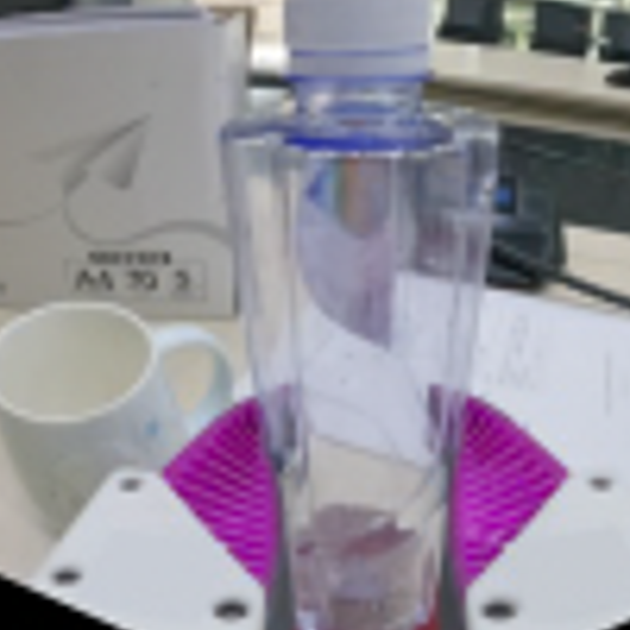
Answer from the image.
Find the distance between the surface at (122, 211) and the camera. Give it in cm. -> Roughly 35.8 cm.
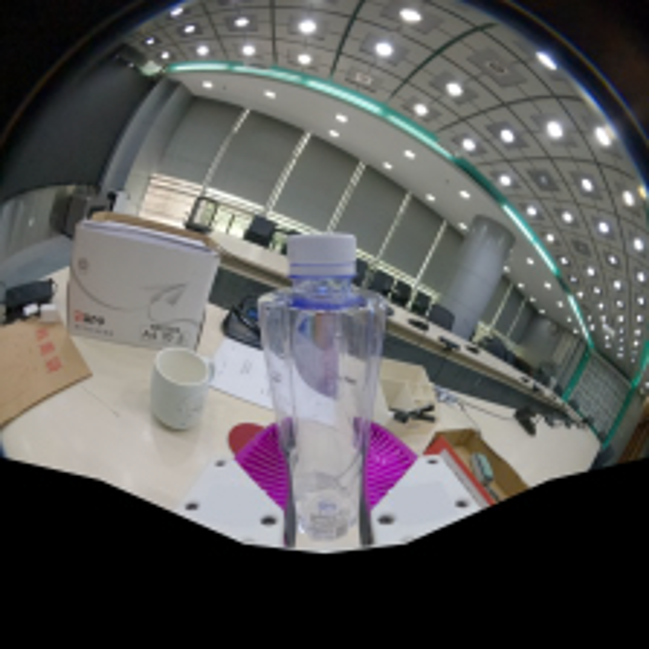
Find the distance between the small white cup @ (181, 389) and the camera. Give it in cm. -> Roughly 27.3 cm.
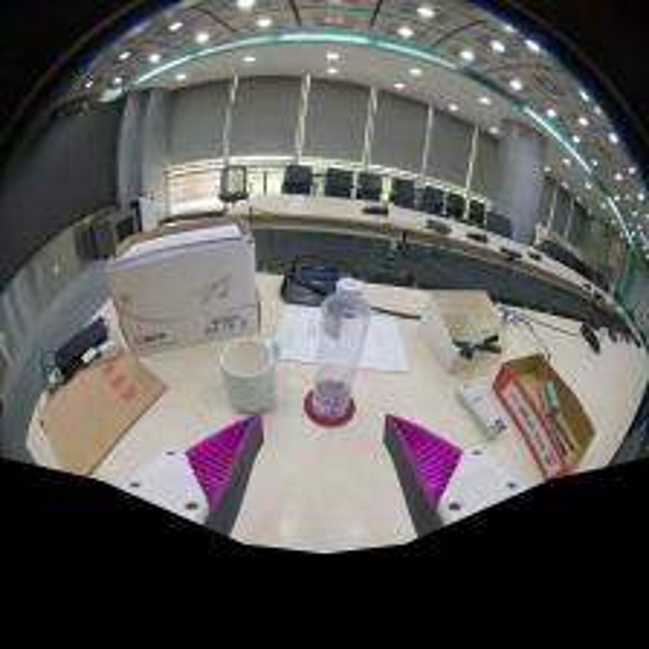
Find the distance between the red coaster @ (331, 421) and the camera. Give it in cm. -> Roughly 40.6 cm.
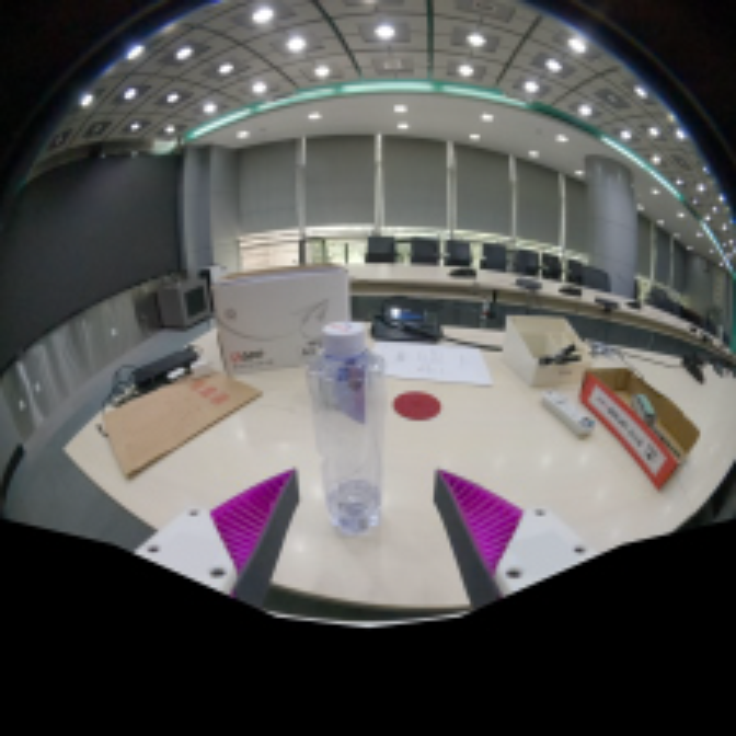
Find the distance between the red disc @ (418, 405) and the camera. Give it in cm. -> Roughly 53.2 cm.
